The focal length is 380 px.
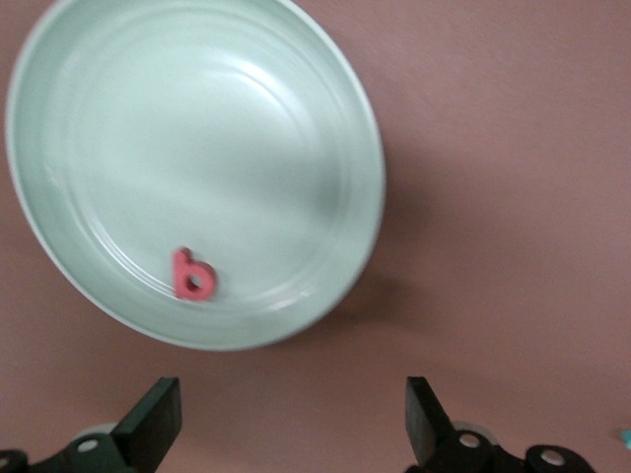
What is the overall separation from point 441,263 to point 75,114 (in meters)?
0.217

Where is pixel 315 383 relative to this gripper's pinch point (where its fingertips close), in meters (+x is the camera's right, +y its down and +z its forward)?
(0.008, 0.035, 0.095)

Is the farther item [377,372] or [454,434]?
[377,372]

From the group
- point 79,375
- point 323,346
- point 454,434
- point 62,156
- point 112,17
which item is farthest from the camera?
point 79,375

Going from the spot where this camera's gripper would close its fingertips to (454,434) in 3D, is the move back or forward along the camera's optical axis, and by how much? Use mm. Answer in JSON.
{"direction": "back", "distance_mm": 55}

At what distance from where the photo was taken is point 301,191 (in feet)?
0.691

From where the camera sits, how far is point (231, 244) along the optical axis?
0.737 ft

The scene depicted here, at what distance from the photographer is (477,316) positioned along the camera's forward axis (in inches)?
9.15

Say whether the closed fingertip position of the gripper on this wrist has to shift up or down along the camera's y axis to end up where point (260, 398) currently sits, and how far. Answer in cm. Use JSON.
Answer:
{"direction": "down", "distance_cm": 4.9}

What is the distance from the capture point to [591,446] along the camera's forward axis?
256 mm

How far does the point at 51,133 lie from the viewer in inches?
7.88

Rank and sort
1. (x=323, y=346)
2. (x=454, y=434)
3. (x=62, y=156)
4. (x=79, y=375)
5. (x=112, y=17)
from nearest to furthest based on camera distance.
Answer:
1. (x=454, y=434)
2. (x=112, y=17)
3. (x=62, y=156)
4. (x=323, y=346)
5. (x=79, y=375)

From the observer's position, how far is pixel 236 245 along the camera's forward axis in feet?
0.736

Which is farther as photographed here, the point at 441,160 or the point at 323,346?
the point at 323,346

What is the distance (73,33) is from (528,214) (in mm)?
249

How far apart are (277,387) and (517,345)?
159 millimetres

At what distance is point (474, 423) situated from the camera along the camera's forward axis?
0.258 metres

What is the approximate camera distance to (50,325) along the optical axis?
0.264 meters

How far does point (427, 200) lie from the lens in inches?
8.36

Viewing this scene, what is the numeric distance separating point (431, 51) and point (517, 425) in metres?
0.242

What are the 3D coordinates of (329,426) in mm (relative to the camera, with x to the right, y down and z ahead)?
(8, 132, 270)

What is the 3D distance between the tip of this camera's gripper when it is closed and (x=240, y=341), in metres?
0.074

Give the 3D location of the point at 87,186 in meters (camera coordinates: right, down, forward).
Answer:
(-0.132, -0.031, 0.216)

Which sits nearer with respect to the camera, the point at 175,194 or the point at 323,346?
the point at 175,194

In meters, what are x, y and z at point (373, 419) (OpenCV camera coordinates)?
(0.038, 0.124, 0.265)

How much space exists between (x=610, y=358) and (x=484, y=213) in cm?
12.6

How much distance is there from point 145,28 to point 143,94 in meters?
0.032
